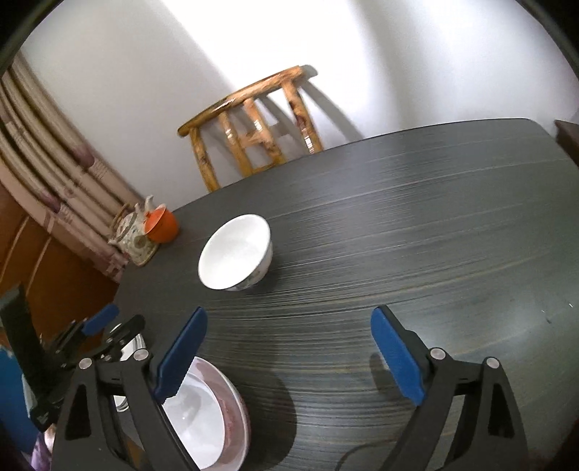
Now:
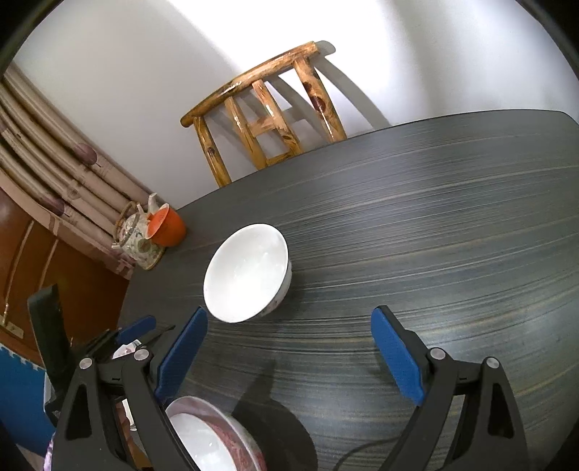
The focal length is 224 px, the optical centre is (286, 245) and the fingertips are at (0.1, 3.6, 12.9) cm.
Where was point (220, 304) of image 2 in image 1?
[210, 279]
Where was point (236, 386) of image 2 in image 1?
[222, 354]
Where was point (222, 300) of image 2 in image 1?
[212, 276]
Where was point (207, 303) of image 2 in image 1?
[200, 277]
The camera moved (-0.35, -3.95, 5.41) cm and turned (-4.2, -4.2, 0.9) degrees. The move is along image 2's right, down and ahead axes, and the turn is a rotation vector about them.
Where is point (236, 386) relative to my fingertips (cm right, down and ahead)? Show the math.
In image 1: (222, 354)
Lens distortion: too large to triangulate
Estimated depth ≈ 21.4 cm
Right of the camera ≈ -5.7 cm
Down from the camera ≈ 16.1 cm
From the fingertips = (right, down, depth) - fingertips = (-5.7, 16.1, 21.4) - (0.1, 3.6, 12.9) = (-5.8, 12.5, 8.5) cm
Is that point where the fingertips would close? no
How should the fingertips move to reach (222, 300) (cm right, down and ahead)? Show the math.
In image 1: (212, 276)
Lens distortion: small
Without the rotation = (212, 276) rotated by (4.2, 4.2, -0.9) degrees = (231, 260)
Disparity in y = 260 - 300 = -40 px
Pixels from centre = 260 - 245 = 15 px
Depth = (focal length * move down - pixels from centre * move ahead) / disparity = (224 * (-3.95) - 15 * 5.41) / (-40) = (-884.8 - 81.15) / (-40) = -965.95 / (-40) = 24.1 cm
Right of the camera ≈ -7.3 cm
Down from the camera ≈ 6.2 cm
From the fingertips = (right, down, depth) - fingertips = (-7.3, 6.2, 24.1) - (0.1, 3.6, 12.9) = (-7.4, 2.6, 11.2) cm
Is that point where the fingertips would close? no
